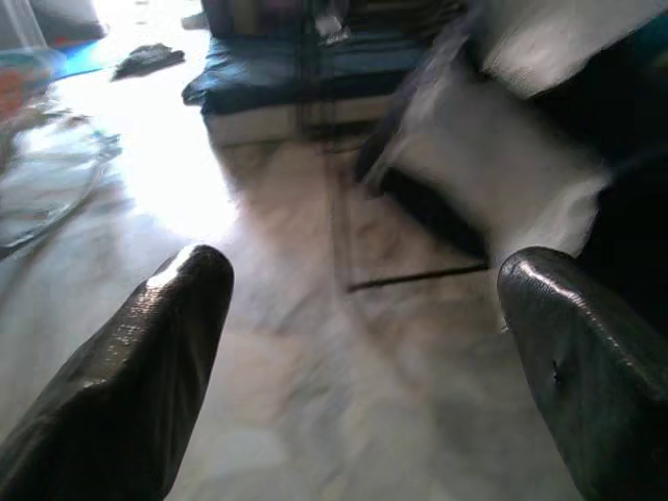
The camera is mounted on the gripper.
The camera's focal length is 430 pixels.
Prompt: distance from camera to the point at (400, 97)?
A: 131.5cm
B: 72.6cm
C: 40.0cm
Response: C: 40.0cm

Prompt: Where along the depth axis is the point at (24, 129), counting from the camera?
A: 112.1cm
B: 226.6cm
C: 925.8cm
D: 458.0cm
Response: A: 112.1cm

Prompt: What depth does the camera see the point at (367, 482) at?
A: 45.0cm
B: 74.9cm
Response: B: 74.9cm

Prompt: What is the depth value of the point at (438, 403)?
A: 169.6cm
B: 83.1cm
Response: B: 83.1cm

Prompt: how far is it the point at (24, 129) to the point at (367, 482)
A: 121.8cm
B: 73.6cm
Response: A: 121.8cm

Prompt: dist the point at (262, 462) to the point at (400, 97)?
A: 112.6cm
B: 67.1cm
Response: B: 67.1cm

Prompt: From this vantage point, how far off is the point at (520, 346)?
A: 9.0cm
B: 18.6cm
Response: A: 9.0cm

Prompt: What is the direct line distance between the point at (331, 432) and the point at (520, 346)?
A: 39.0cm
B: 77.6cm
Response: B: 77.6cm

